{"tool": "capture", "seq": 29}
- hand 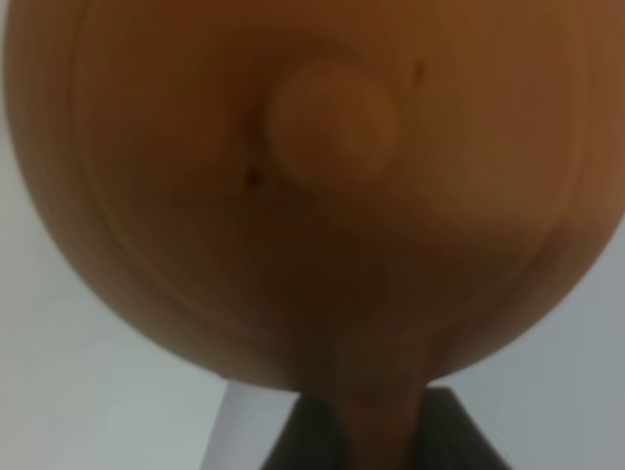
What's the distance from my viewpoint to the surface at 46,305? From the look of it, the surface at 46,305 is 0.259m from the camera.
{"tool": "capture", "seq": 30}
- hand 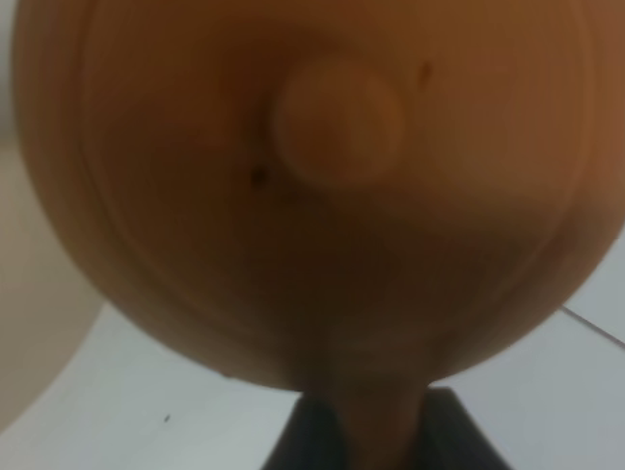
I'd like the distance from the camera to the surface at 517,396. The camera depth at the surface at 517,396 is 0.532m.
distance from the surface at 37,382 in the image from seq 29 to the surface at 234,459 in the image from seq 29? In the real scene, the surface at 37,382 in the image from seq 29 and the surface at 234,459 in the image from seq 29 are separated by 0.240m, point to point.
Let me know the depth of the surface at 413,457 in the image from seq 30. The camera depth at the surface at 413,457 in the image from seq 30 is 0.102m.
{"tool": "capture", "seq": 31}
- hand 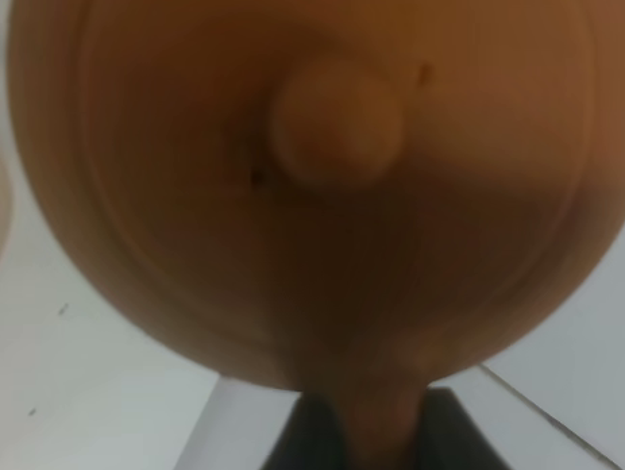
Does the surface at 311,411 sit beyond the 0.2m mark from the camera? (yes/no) No
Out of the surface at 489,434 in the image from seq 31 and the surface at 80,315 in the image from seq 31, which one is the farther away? Between the surface at 489,434 in the image from seq 31 and the surface at 80,315 in the image from seq 31, the more distant from the lens is the surface at 489,434 in the image from seq 31.
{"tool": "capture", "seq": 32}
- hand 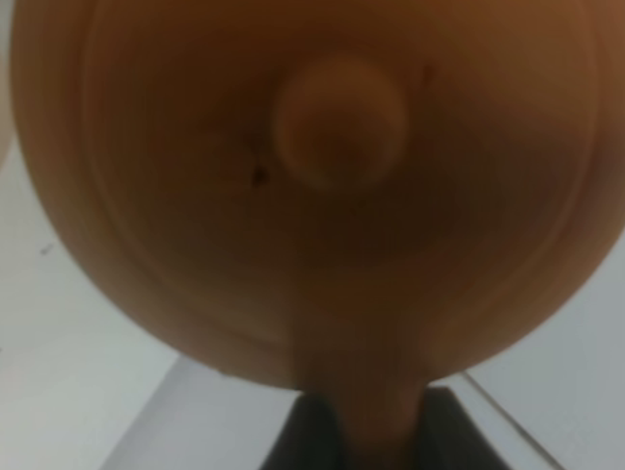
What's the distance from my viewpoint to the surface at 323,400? The z-distance from the camera to the surface at 323,400 is 0.111m.
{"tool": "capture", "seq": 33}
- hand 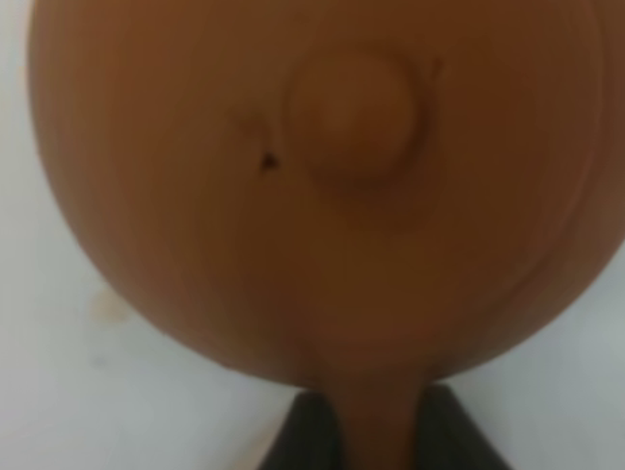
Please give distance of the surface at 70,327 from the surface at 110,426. A straight line from the surface at 70,327 to the surface at 110,426 would be 0.034m long.
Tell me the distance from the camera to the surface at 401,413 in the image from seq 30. The camera sees the surface at 401,413 in the image from seq 30 at a depth of 0.105m.
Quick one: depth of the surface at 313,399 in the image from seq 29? The camera depth at the surface at 313,399 in the image from seq 29 is 0.113m.
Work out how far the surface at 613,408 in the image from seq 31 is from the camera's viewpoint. The camera sees the surface at 613,408 in the image from seq 31 at a depth of 0.467m.
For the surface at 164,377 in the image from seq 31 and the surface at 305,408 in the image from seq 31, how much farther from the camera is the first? The surface at 164,377 in the image from seq 31 sits deeper in the scene than the surface at 305,408 in the image from seq 31, by 0.394m.
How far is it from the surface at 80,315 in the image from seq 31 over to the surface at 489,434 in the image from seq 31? The distance of the surface at 80,315 in the image from seq 31 from the surface at 489,434 in the image from seq 31 is about 0.285m.
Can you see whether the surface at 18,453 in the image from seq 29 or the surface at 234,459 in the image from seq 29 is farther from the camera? Of the surface at 18,453 in the image from seq 29 and the surface at 234,459 in the image from seq 29, the one with the larger depth is the surface at 234,459 in the image from seq 29.
